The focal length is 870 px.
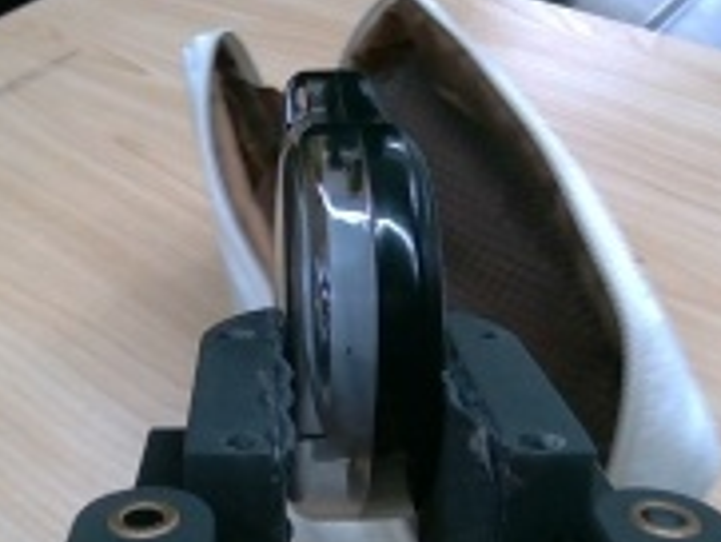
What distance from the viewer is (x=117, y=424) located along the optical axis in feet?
0.95

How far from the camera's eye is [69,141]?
1.383ft

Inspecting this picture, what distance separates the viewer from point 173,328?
0.32 meters

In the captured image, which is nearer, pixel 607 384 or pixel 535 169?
pixel 607 384

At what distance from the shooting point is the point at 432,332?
0.09 metres

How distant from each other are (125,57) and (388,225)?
43.0 centimetres

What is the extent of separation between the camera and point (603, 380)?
19.7 centimetres

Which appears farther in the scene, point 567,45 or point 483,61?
point 567,45

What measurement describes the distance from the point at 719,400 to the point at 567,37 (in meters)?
0.26

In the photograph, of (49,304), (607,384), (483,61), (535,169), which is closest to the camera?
(607,384)

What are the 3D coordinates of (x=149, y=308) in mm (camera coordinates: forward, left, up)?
(332, 83, -15)

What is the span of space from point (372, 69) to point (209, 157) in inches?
4.65

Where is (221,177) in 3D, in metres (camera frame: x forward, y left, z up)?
(0.214, 0.035, 0.023)

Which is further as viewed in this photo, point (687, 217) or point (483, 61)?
point (687, 217)

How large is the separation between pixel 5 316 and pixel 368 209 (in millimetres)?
277

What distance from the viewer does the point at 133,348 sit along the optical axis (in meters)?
0.32

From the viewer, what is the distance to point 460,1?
0.53m

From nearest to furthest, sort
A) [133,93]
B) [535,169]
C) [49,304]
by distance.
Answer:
[535,169]
[49,304]
[133,93]

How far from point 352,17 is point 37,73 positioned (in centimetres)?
18.2

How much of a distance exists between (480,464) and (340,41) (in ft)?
1.45

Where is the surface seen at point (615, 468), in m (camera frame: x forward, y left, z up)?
(0.171, -0.049, -0.039)

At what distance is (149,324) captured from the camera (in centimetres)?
32.6

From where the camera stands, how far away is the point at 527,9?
0.52 m
